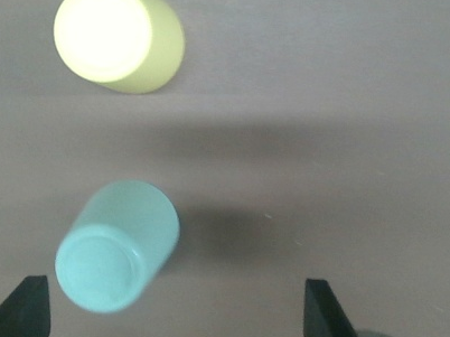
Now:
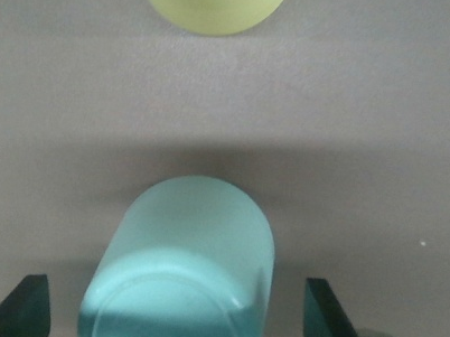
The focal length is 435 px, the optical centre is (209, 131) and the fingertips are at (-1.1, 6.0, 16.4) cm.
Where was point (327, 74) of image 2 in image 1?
[208, 114]
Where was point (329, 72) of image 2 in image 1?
[210, 113]
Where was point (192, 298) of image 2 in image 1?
[111, 249]
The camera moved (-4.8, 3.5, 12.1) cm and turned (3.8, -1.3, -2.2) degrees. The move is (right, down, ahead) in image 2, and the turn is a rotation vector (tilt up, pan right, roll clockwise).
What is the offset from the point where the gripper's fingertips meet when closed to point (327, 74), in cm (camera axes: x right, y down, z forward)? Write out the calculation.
Same point in image 1: (208, 114)
Lens distortion: small
Corrected for the turn = (208, 114) rotated by (-3.8, 1.3, 2.2) degrees = (218, 143)
Disparity in x = 218 − 327 = -109 px
Pixels from centre = 218 − 209 = 9 px
Depth = (focal length × move right − pixels from centre × move ahead) / disparity = (435 × (-4.8) − 9 × 12.1) / (-109) = (-2088 − 108.9) / (-109) = -2196.9 / (-109) = 20.2 cm
Right of the camera = (x − centre x) × depth / focal length = (327 − 209) × 20.2 / 435 = 5.5 cm
Down from the camera = (y − centre y) × depth / focal length = (74 − 131) × 20.2 / 435 = -2.6 cm
From the fingertips = (right, down, depth) − fingertips = (5.5, -2.6, 20.2) − (-1.1, 6.0, 16.4) = (6.6, -8.6, 3.8) cm
Would the fingertips close on that exact spot? no
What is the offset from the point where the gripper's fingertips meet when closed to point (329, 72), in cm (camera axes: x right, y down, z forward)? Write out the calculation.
Same point in image 1: (210, 113)
Lens distortion: small
Corrected for the turn = (210, 113) rotated by (-3.8, 1.3, 2.2) degrees = (220, 142)
Disparity in x = 220 − 329 = -109 px
Pixels from centre = 220 − 209 = 11 px
Depth = (focal length × move right − pixels from centre × move ahead) / disparity = (435 × (-4.8) − 11 × 12.1) / (-109) = (-2088 − 133.1) / (-109) = -2221.1 / (-109) = 20.4 cm
Right of the camera = (x − centre x) × depth / focal length = (329 − 209) × 20.4 / 435 = 5.6 cm
Down from the camera = (y − centre y) × depth / focal length = (72 − 131) × 20.4 / 435 = -2.8 cm
From the fingertips = (right, down, depth) − fingertips = (5.6, -2.8, 20.4) − (-1.1, 6.0, 16.4) = (6.7, -8.8, 4.0) cm
Would the fingertips close on that exact spot? no
